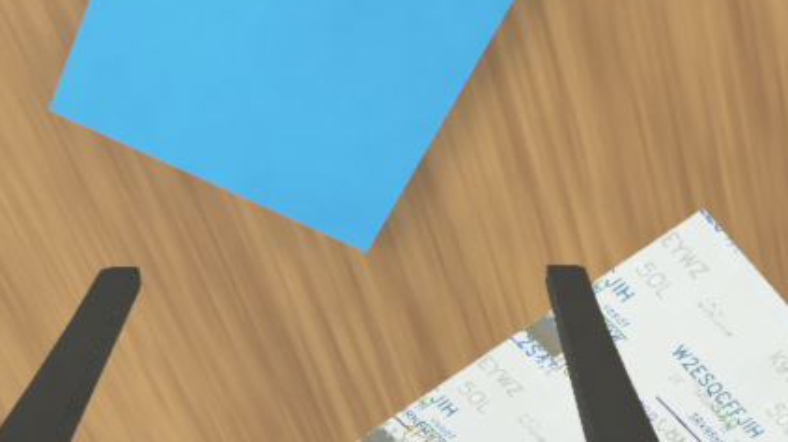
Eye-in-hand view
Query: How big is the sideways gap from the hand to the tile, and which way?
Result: Left 2.3 cm
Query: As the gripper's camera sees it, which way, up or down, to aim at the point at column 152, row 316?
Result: Down
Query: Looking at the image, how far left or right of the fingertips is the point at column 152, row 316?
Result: Left 7.3 cm
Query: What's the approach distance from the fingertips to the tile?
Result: About 11.7 cm
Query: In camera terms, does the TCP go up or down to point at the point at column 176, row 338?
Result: Down
